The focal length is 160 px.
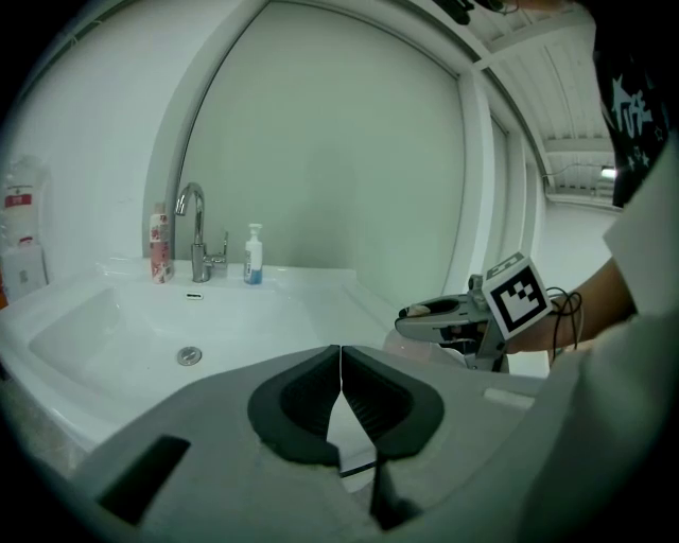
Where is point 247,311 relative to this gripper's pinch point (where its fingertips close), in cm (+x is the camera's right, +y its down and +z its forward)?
(-26.6, 6.2, 29.2)

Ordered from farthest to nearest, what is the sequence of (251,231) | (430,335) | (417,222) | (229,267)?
1. (417,222)
2. (229,267)
3. (251,231)
4. (430,335)

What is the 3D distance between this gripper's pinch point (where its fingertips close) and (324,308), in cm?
35.0

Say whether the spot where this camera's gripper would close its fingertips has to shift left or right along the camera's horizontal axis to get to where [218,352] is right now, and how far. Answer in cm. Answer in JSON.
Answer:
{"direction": "left", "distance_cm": 32.3}

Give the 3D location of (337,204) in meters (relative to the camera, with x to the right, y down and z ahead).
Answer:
(-0.011, -0.291, 0.676)

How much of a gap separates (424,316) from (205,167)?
85.7 cm

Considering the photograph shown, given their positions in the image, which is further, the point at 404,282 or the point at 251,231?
the point at 404,282

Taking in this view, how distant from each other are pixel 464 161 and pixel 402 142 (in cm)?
60.2

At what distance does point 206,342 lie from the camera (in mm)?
339

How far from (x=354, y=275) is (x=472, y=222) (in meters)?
0.934

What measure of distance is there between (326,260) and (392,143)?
69.6 centimetres

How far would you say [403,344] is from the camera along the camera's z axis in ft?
0.730

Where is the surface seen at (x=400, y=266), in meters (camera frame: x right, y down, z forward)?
(0.336, -0.018, 0.866)

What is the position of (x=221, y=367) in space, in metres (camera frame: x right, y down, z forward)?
(-0.280, 0.230, 0.290)

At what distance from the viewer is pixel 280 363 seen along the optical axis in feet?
0.263

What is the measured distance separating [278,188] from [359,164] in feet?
1.243

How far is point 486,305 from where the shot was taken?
0.153m

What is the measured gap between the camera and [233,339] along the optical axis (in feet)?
1.241

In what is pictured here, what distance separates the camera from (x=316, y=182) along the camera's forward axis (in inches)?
24.65

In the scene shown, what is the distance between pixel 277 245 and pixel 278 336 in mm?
387

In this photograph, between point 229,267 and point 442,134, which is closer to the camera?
point 229,267

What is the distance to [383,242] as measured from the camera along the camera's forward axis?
2.604ft

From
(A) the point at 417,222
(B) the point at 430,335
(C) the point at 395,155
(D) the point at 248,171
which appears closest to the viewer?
(B) the point at 430,335

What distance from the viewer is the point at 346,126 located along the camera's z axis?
0.595 m

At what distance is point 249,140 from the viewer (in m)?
0.493

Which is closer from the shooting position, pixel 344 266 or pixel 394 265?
pixel 344 266

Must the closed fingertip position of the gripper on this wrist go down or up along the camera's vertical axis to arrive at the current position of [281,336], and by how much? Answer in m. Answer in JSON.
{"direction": "down", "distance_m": 0.121}
